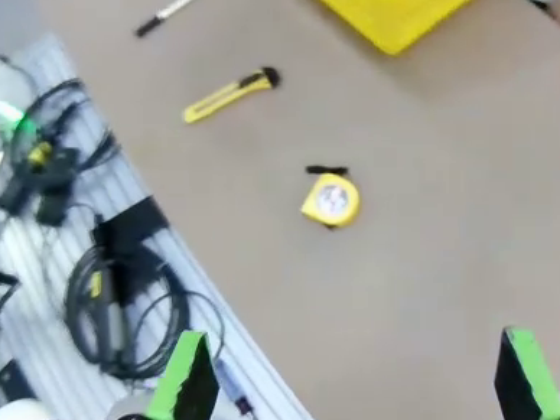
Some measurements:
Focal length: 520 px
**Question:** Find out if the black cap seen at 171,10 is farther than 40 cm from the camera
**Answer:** Yes.

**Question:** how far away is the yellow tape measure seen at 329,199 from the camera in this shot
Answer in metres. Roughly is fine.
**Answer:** 0.62 m.

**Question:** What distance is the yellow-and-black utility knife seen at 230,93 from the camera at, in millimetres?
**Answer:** 714 mm.

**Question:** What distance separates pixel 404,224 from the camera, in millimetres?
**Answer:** 612 mm.

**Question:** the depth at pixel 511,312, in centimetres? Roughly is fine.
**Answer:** 55 cm.

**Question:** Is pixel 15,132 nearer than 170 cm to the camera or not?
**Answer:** Yes.

